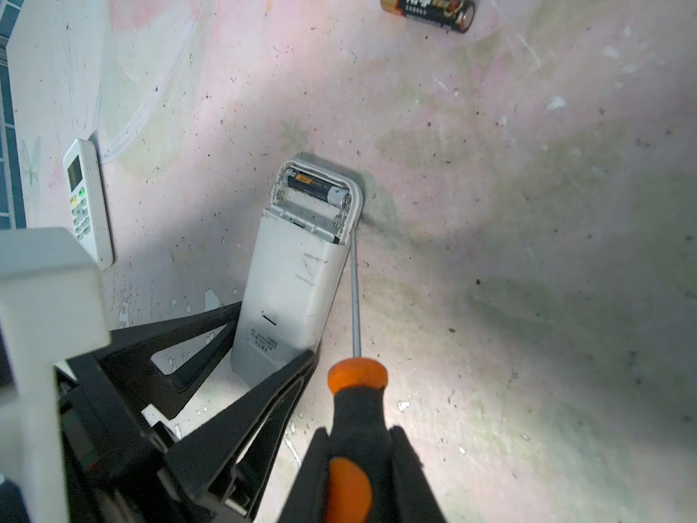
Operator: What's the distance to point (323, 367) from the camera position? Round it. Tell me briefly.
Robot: The z-distance from the camera to point (323, 367) is 7 in.
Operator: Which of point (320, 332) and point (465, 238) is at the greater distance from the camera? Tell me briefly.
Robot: Checking point (320, 332) against point (465, 238), the farther from the camera turns out to be point (320, 332).
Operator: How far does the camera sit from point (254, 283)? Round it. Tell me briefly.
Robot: Relative to the camera, point (254, 283) sits at a depth of 7 in.
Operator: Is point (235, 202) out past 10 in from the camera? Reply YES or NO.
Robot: NO
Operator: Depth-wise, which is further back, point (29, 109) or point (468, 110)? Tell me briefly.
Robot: Between point (29, 109) and point (468, 110), the one lying at greater depth is point (29, 109).
